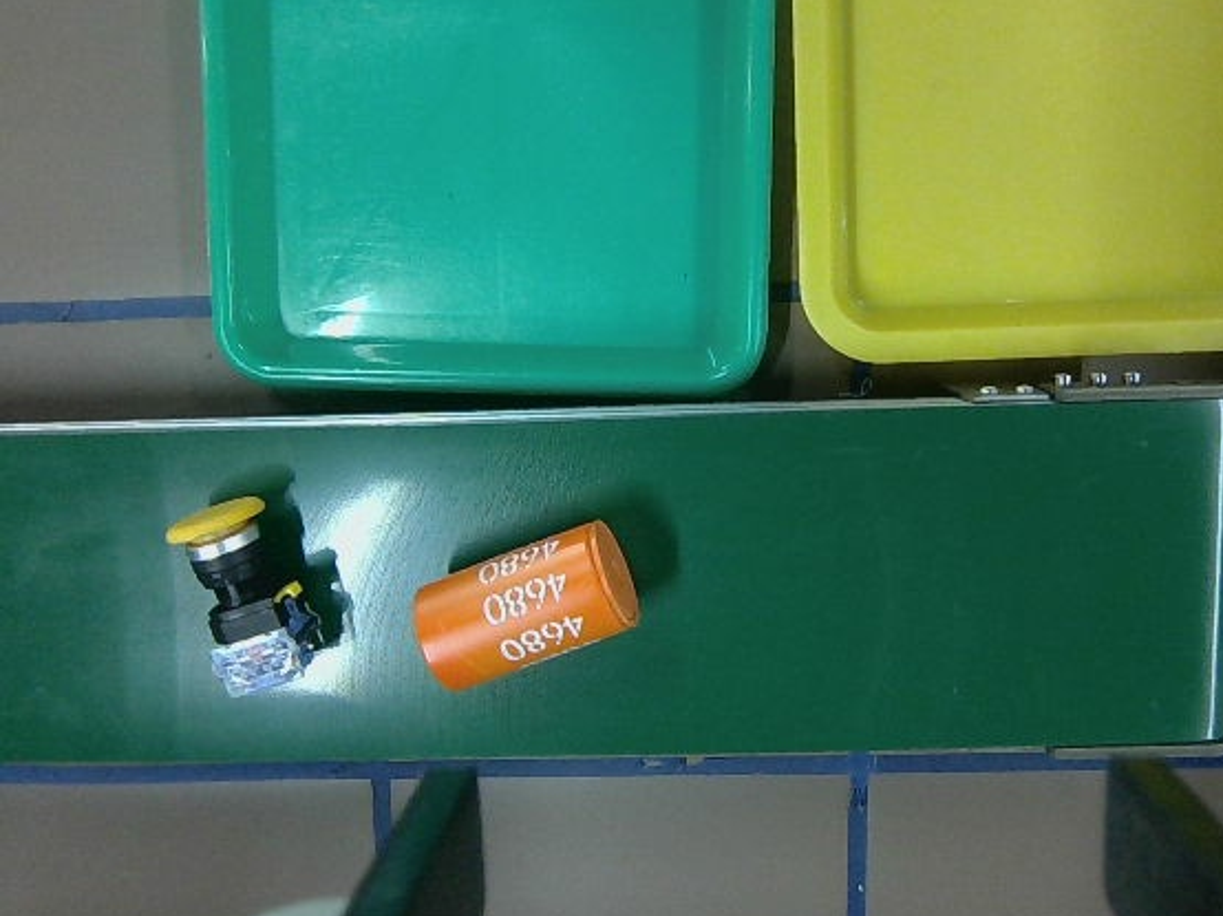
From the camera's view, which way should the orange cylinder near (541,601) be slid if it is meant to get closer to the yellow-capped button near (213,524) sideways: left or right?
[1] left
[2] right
[1]
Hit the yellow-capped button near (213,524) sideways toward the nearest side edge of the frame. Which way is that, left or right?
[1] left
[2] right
[1]
